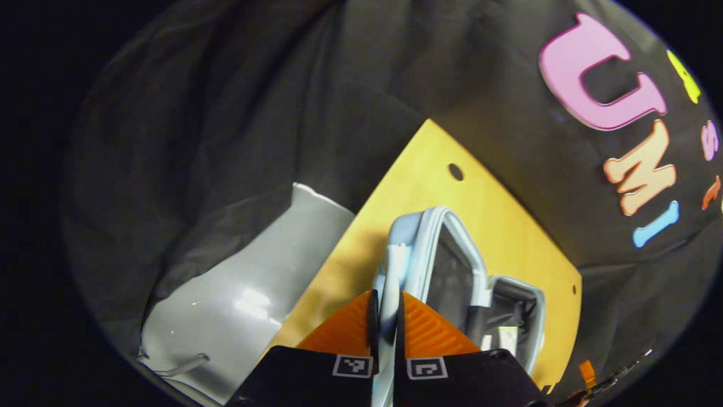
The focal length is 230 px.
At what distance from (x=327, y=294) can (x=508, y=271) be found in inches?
17.13

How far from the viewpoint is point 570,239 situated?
54.1 centimetres

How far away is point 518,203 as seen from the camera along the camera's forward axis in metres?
0.606

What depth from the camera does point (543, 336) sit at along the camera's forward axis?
0.281 m

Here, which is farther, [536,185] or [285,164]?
[285,164]

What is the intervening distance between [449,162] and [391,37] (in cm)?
39.7

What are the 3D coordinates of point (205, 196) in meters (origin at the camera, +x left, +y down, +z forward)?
(0.481, -0.026, 0.572)

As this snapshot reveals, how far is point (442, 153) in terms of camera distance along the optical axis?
55.0 centimetres

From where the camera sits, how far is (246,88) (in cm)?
40.5

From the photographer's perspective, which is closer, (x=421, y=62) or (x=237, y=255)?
(x=421, y=62)

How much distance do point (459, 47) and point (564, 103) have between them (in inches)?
10.79

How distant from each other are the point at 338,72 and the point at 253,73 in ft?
0.801

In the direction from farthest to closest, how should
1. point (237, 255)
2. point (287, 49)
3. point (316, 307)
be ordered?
1. point (237, 255)
2. point (287, 49)
3. point (316, 307)

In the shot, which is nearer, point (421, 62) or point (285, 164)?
point (421, 62)

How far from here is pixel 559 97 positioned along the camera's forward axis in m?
0.289

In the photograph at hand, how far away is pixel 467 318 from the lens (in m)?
0.275

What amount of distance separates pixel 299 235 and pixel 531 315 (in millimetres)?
957

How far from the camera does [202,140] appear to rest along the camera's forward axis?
0.426 m

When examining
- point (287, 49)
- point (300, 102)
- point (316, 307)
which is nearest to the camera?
point (316, 307)

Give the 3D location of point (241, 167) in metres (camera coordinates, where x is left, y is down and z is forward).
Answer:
(0.377, -0.124, 0.631)

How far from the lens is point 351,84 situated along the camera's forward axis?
1.825ft

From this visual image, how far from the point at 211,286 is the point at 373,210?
2.737ft

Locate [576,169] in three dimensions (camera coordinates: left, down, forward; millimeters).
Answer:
(-548, -105, 382)
